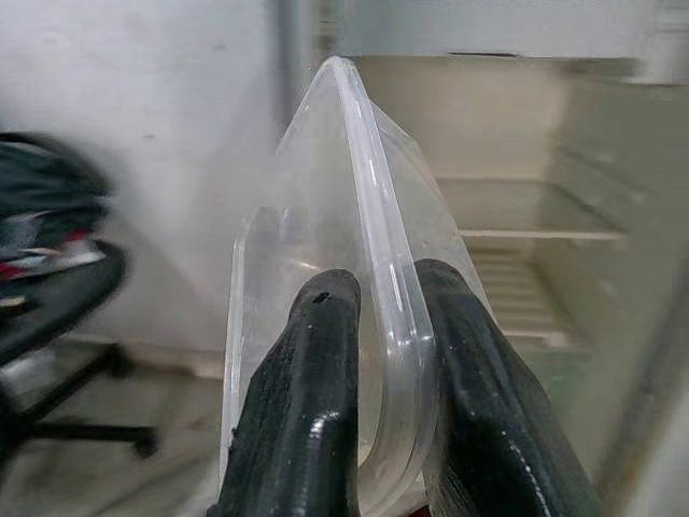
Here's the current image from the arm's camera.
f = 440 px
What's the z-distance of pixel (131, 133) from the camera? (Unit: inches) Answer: ~37.2 inches
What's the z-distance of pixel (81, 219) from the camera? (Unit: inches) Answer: ~33.2 inches
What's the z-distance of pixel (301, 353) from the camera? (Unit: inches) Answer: ~2.5 inches
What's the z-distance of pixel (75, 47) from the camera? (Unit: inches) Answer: ~34.8 inches
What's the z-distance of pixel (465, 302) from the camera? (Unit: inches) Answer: ~2.8 inches
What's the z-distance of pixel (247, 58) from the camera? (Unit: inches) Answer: ~33.8 inches
